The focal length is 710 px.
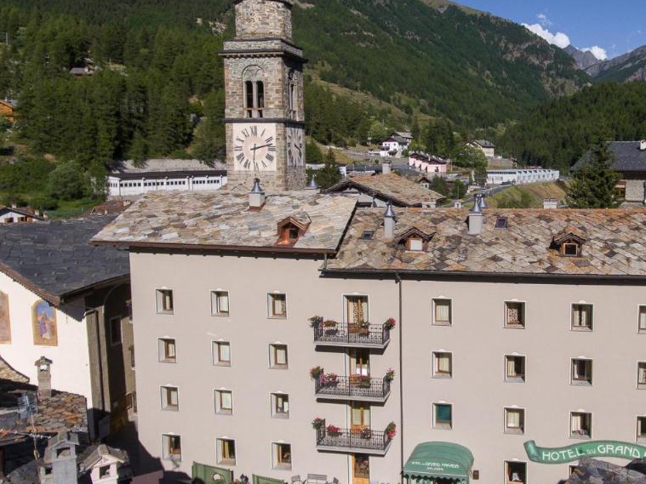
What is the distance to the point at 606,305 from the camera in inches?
922

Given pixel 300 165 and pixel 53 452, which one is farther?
pixel 300 165

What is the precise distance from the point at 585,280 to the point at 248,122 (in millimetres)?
20429

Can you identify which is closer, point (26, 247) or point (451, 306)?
point (451, 306)

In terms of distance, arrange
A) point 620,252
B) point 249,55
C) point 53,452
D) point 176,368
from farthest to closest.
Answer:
point 249,55
point 176,368
point 620,252
point 53,452

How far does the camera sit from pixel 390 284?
2601 centimetres

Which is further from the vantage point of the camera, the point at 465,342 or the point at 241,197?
the point at 241,197

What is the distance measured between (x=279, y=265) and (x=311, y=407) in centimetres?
553

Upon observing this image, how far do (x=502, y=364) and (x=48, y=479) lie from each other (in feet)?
51.2

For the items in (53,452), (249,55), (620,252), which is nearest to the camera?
(53,452)

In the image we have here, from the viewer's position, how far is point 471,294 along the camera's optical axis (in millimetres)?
24998

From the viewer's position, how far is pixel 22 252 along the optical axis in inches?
1180

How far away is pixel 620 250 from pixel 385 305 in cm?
856

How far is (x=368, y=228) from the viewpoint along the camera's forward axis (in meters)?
28.1

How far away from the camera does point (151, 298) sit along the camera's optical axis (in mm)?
29294

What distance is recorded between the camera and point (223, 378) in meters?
28.5

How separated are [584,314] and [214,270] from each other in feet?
45.8

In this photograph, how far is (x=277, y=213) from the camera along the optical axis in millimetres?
28859

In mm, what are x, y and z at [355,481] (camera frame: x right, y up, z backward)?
(1254, -9155, -27206)

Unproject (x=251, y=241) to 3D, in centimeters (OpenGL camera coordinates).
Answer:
(-264, 3, -2720)

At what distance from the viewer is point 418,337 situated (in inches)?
1018

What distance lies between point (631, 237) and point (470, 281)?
599 cm

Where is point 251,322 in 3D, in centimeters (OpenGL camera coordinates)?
(-272, -312, -2790)
